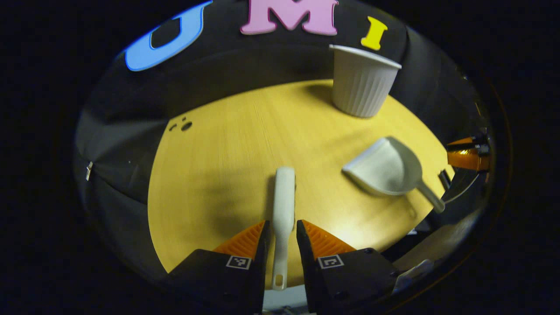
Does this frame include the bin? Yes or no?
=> yes
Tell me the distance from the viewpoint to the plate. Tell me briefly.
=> The camera can't see the plate from here.
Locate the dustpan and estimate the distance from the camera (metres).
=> <385, 168>, 0.280 m
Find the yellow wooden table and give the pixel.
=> <228, 144>
